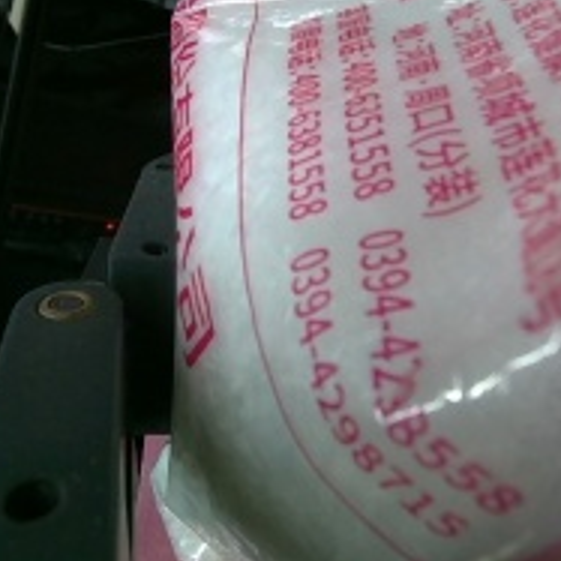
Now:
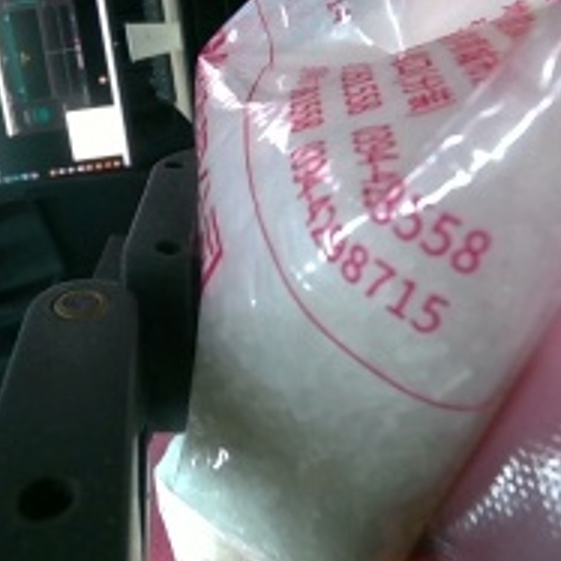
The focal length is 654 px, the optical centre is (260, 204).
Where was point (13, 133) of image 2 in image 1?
out of view
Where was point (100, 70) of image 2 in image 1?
out of view
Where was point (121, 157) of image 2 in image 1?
out of view
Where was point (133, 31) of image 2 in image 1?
out of view
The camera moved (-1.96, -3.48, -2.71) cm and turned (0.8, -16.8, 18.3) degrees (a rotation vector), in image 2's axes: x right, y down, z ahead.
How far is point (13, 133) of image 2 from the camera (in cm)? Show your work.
Match in image 1: out of view, so can't triangulate
Estimated depth ≈ 186.6 cm
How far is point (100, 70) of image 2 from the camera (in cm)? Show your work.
Match in image 1: out of view, so can't triangulate
Estimated depth ≈ 184.8 cm
